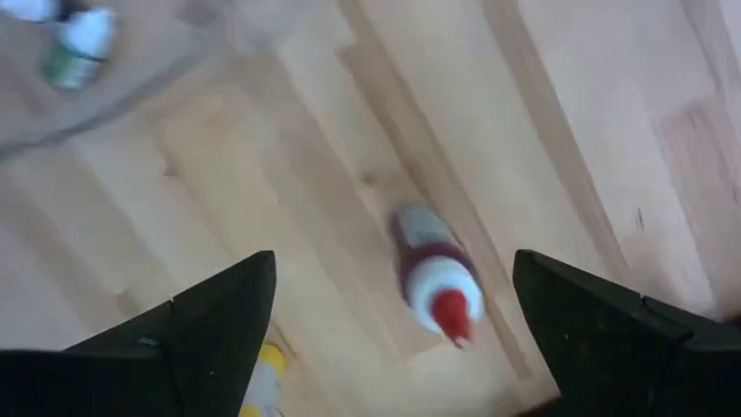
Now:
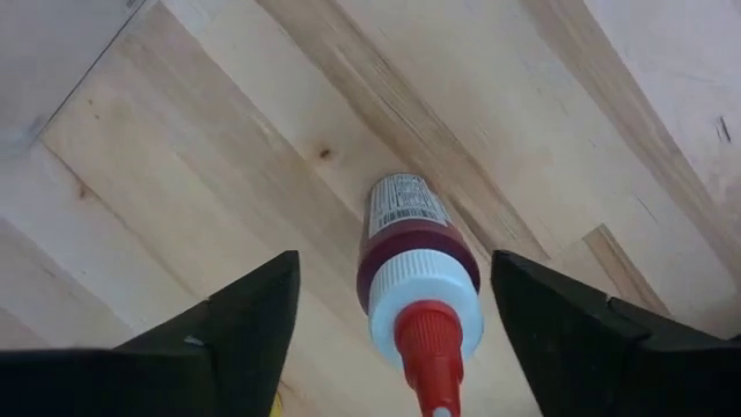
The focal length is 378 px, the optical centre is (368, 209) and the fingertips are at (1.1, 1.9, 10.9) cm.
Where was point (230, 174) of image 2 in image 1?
[293, 180]
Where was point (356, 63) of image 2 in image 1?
[405, 123]
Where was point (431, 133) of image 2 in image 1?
[447, 183]
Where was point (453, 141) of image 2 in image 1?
[462, 192]
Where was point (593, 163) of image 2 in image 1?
[553, 224]
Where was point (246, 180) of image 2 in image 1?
[304, 186]
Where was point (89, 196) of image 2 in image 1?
[174, 175]
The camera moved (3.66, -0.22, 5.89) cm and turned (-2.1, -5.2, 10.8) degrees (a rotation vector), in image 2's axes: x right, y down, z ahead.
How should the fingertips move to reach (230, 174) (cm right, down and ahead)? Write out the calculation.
Same point in image 1: (293, 180)
Lens distortion: small
Without the rotation = (293, 180) rotated by (2.1, 5.2, -10.8) degrees = (322, 178)
Disparity in x = 322 − 230 = 92 px
Pixels from centre = 322 − 368 = -46 px
Depth = (focal length × move right − pixels from centre × move ahead) / disparity = (378 × 3.66 − (-46) × 5.89) / 92 = (1383.48 − (-270.94)) / 92 = 1654.42 / 92 = 18.0 cm
Right of the camera = (x − centre x) × depth / focal length = (230 − 368) × 18.0 / 378 = -6.6 cm
Down from the camera = (y − centre y) × depth / focal length = (174 − 209) × 18.0 / 378 = -1.7 cm
Offset = (right, down, depth) − fingertips = (-6.6, -1.7, 18.0) − (1.1, 1.9, 10.9) = (-7.7, -3.6, 7.1) cm
Between the fingers? no
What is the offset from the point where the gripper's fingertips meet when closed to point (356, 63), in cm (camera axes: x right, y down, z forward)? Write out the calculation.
Same point in image 1: (405, 123)
Lens distortion: small
Without the rotation = (405, 123) rotated by (2.1, 5.2, -10.8) degrees = (422, 99)
Disparity in x = 422 − 356 = 66 px
Pixels from centre = 422 − 368 = 54 px
Depth = (focal length × move right − pixels from centre × move ahead) / disparity = (378 × 3.66 − 54 × 5.89) / 66 = (1383.48 − 318.06) / 66 = 1065.42 / 66 = 16.1 cm
Right of the camera = (x − centre x) × depth / focal length = (356 − 368) × 16.1 / 378 = -0.5 cm
Down from the camera = (y − centre y) × depth / focal length = (63 − 209) × 16.1 / 378 = -6.2 cm
Offset = (right, down, depth) − fingertips = (-0.5, -6.2, 16.1) − (1.1, 1.9, 10.9) = (-1.6, -8.1, 5.2) cm
Between the fingers? no
